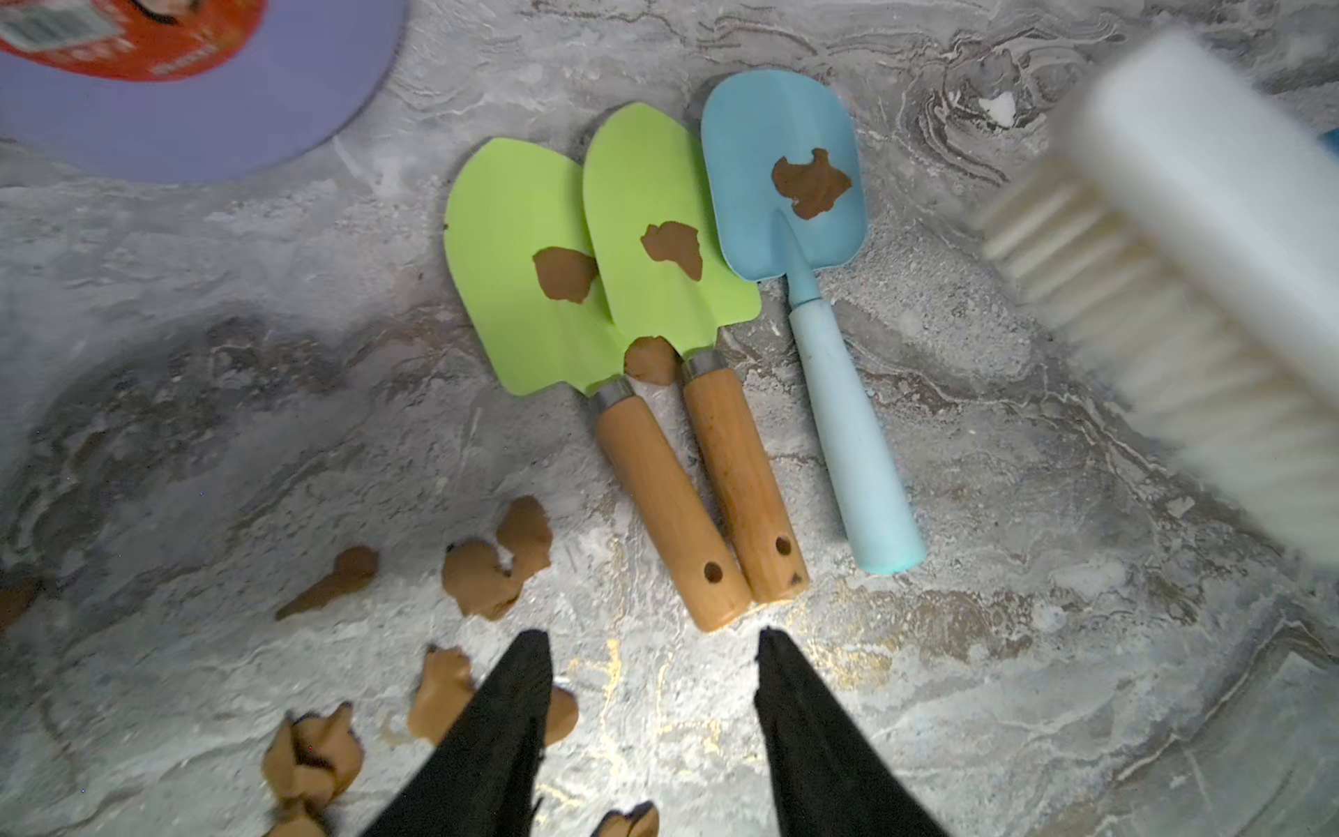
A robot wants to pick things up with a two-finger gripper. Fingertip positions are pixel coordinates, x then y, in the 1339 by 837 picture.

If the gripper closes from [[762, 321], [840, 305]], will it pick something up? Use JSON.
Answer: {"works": true}

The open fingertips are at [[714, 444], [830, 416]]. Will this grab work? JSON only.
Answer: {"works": false, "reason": "finger_hits_object"}

